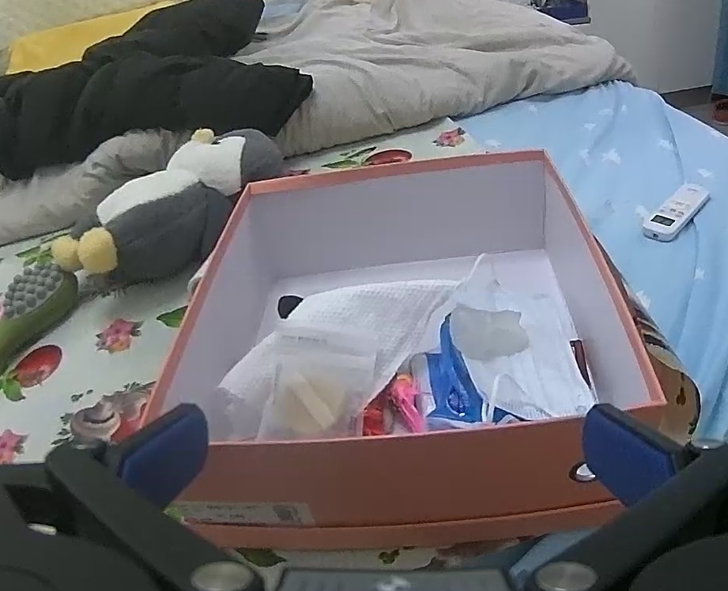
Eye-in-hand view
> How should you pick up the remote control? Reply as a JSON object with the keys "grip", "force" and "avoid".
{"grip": "close the fingers across its narrow sides", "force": "gentle but firm", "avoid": "pressing the buttons or the display"}
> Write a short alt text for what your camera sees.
An open box of small odds and ends sits on a bed beside a plush toy, seen between two gripper fingers.
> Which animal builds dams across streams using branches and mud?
The beaver
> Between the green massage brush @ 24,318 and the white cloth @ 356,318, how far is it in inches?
16.9 inches
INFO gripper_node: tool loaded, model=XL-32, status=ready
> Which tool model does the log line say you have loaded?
XL-32
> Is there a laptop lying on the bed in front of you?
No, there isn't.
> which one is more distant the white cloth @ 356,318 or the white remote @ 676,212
the white remote
